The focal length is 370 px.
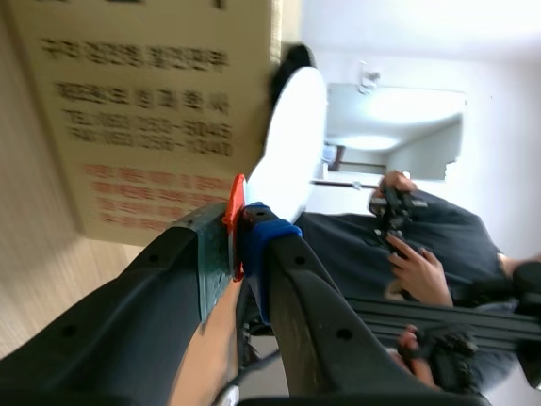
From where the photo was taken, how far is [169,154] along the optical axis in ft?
0.519

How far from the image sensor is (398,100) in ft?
8.623

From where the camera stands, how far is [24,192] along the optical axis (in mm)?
155

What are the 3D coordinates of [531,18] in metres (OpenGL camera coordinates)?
(1.394, 0.989, -1.953)

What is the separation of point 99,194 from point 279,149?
9.4 centimetres

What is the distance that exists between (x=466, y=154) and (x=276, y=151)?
2.736 meters

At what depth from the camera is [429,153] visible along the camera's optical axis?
269.4cm

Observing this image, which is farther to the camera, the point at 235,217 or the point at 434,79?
the point at 434,79

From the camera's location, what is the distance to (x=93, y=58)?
14.0cm

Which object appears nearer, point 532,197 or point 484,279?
point 484,279

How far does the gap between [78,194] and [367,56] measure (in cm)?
274.9

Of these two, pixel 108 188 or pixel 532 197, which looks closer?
pixel 108 188

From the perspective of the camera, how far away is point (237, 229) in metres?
0.110

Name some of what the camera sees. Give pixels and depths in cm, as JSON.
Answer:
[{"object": "thin orange-red strip", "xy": [236, 203], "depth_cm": 10.7}]

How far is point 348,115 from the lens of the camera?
273.2cm

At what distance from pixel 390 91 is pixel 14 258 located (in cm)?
276.1

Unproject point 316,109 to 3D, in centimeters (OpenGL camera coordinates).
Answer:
(2.0, 4.2, -16.5)

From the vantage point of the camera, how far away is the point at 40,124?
16.0 centimetres
